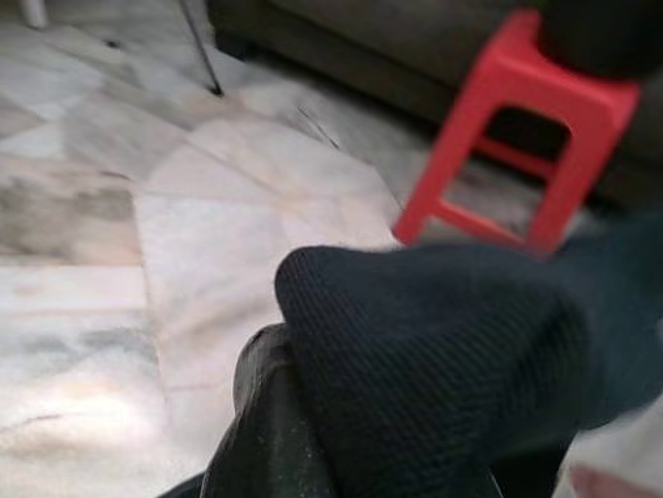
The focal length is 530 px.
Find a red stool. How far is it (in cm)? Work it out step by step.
Location: (512, 75)
Edges: (451, 116), (588, 192)
Apparent size = √((588 − 451)² + (192 − 116)²) = 157 px
True size ≈ 30.1 cm
Depth = focal length × true size ÷ apparent size = 530 × 30.1 ÷ 157 = 101.6 cm
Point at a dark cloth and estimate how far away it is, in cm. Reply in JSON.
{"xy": [448, 360], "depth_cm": 6.0}
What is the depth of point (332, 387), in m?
0.06
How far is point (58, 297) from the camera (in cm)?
101.8
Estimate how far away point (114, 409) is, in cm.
89.2
